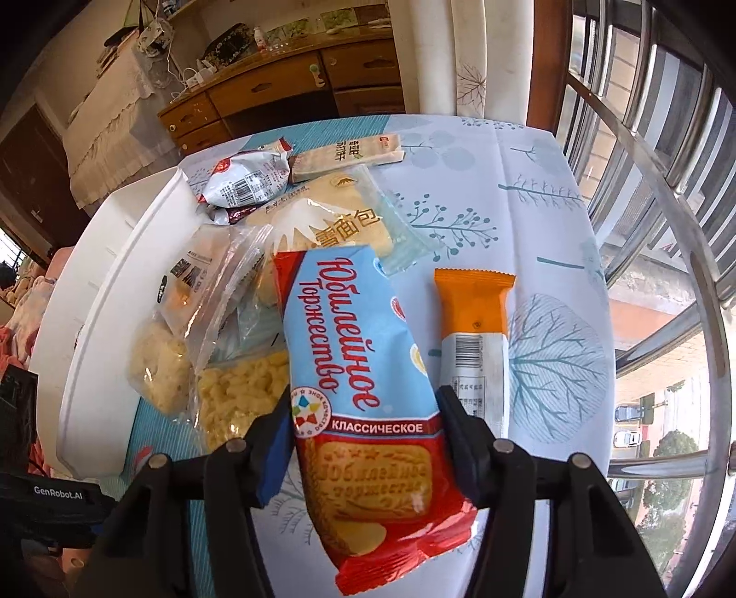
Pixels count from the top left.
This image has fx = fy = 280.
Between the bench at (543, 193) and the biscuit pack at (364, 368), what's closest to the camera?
the biscuit pack
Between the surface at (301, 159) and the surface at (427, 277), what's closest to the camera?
the surface at (427, 277)
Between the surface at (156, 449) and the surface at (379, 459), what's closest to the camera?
the surface at (379, 459)
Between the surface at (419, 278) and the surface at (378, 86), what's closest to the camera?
the surface at (419, 278)
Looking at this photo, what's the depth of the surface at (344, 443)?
8cm
